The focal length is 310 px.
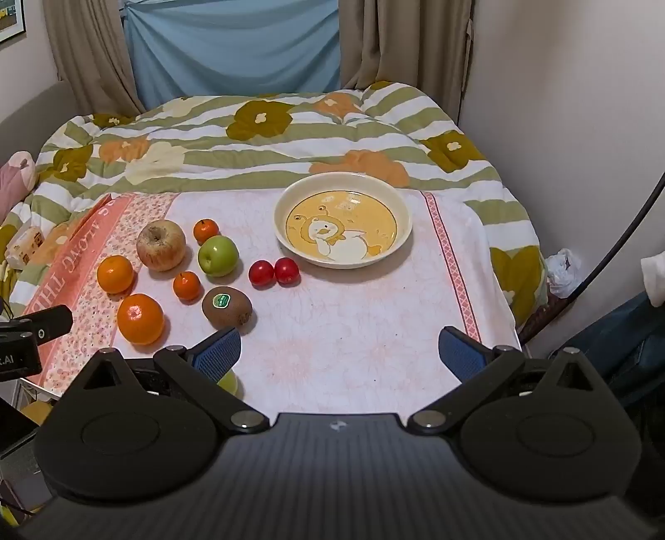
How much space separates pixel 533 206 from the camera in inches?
37.79

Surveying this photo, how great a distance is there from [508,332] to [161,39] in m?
1.855

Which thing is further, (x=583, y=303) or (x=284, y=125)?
(x=284, y=125)

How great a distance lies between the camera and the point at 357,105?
4.035 ft

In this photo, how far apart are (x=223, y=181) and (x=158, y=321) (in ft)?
2.049

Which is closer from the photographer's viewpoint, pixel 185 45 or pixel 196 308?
pixel 196 308

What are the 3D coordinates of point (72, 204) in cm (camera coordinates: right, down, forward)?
(-93.9, -18.0, 79.3)

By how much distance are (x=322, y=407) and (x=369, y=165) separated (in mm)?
737

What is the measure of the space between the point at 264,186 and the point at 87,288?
54.5cm

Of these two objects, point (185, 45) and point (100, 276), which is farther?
point (185, 45)

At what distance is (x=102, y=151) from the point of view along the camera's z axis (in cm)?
91.2

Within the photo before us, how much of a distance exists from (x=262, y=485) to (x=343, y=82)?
5.199 ft

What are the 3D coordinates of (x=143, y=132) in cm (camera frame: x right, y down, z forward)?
(-84.5, -54.1, 109.2)

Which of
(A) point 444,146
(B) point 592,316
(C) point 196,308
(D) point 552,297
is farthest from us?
(A) point 444,146

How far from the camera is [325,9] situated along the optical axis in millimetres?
1171

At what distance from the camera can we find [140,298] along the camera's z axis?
0.314 meters

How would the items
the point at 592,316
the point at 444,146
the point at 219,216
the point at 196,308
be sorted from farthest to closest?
the point at 444,146 → the point at 592,316 → the point at 219,216 → the point at 196,308

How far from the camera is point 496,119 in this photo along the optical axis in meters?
1.113

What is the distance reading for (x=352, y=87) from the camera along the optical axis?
1325mm

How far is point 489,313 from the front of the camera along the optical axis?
0.348 metres

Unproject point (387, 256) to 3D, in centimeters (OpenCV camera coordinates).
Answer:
(6.3, 0.1, 38.2)

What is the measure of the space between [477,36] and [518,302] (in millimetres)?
1208

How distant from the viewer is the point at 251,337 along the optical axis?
0.338m
